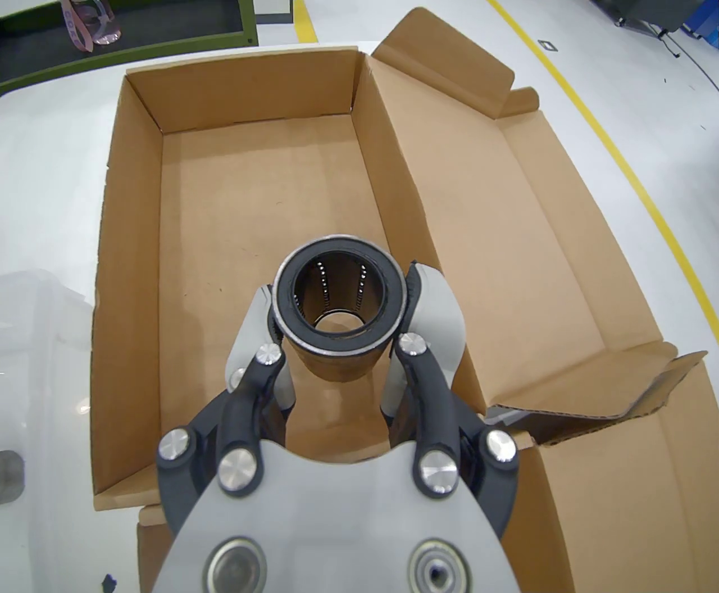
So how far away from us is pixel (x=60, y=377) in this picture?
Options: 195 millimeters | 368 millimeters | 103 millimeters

195 millimeters

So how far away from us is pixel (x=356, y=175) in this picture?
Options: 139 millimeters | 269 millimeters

269 millimeters

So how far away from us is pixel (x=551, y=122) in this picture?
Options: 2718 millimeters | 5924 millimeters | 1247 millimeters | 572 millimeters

1247 millimeters

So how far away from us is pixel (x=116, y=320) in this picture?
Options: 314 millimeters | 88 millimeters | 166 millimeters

166 millimeters

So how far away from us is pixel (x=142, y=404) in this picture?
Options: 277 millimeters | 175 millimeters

175 millimeters

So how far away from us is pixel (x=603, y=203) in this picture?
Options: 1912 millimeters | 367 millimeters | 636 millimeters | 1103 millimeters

1103 millimeters

